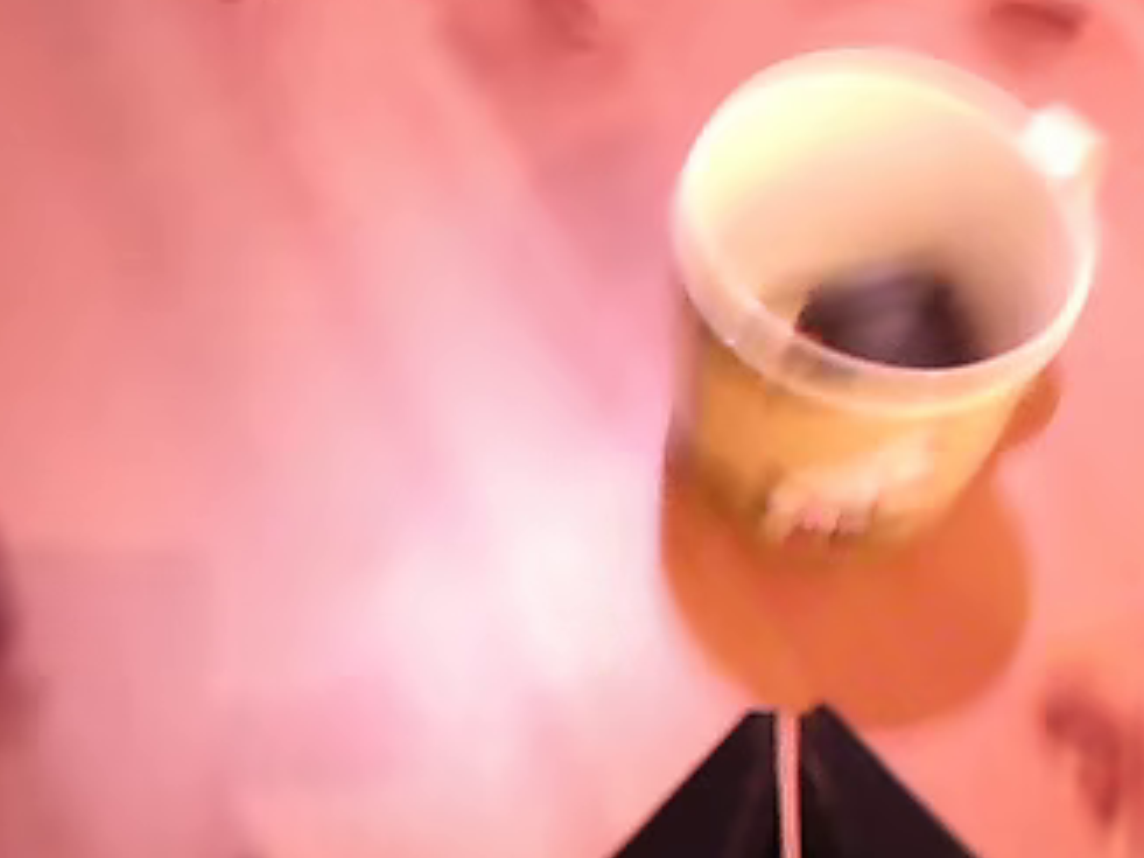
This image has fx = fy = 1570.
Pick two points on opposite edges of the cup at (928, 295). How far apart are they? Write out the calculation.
Physical span: about 7.3 cm
Edge pixels: (683, 295), (1086, 295)
Apparent span = 1086 - 683 = 403 px
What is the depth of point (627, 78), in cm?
41.8
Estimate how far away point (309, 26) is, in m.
0.414
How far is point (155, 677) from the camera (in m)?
0.318
